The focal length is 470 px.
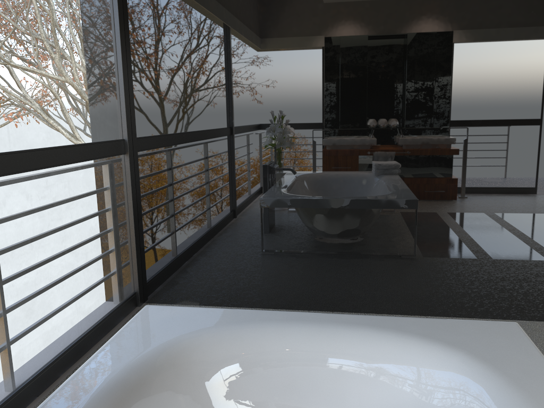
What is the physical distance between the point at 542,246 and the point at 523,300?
1.11 ft

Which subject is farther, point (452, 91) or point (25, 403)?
point (452, 91)

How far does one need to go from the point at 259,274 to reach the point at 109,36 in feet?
15.7

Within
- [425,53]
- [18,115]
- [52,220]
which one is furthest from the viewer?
[18,115]

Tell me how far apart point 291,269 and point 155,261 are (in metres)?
0.89

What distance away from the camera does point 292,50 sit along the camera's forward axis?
105 inches

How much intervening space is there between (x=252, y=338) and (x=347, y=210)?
1.39 m

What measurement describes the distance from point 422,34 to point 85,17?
5.30m

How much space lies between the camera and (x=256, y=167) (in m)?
2.83

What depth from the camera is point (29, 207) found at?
3441mm

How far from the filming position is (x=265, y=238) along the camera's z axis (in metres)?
2.90

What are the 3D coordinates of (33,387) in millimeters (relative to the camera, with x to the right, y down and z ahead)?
(-1039, 821, 2055)

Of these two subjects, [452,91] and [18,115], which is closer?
[452,91]

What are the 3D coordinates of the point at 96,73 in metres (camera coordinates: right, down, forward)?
(-2.32, -1.67, 6.24)

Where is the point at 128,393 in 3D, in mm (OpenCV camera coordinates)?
(-388, 524, 1271)

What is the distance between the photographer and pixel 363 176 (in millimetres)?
2743

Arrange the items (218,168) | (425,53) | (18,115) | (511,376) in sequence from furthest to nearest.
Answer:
(18,115) > (218,168) > (425,53) > (511,376)

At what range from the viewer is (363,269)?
112 inches

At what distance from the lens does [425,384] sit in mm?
1387

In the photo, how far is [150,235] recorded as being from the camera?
302 centimetres

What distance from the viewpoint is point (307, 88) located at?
270 centimetres

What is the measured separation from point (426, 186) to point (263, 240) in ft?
3.32

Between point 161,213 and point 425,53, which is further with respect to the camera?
point 161,213
